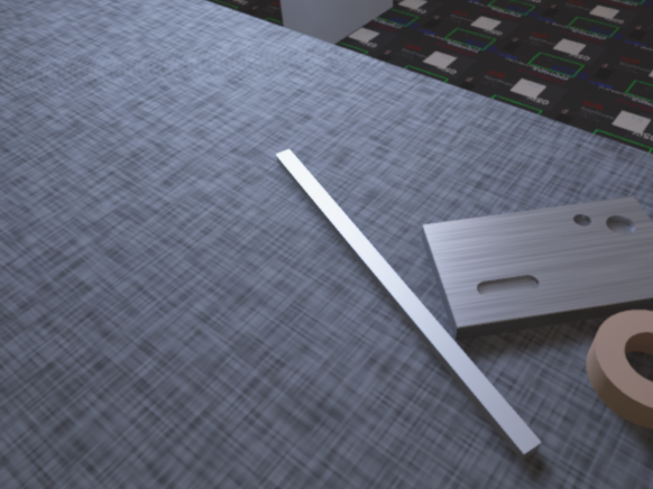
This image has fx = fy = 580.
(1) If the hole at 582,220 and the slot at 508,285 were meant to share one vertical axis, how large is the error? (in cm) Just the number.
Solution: 8.1
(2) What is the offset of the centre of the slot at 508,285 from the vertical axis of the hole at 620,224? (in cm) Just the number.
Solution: 9.6
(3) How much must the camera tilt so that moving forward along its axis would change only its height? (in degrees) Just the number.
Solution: 44
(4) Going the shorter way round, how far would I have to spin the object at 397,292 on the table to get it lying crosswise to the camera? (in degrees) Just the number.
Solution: 61
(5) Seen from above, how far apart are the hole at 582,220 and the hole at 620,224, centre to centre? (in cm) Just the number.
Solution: 2.4
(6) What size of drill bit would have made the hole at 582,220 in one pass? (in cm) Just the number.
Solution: 1.2
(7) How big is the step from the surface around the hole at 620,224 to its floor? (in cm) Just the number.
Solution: 0.5
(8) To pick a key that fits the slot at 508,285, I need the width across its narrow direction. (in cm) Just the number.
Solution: 1.2
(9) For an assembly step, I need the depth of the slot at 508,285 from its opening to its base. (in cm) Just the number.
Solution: 0.3
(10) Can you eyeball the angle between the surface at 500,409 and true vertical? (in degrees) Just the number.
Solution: 90
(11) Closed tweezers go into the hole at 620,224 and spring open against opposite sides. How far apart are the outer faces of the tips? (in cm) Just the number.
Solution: 1.8
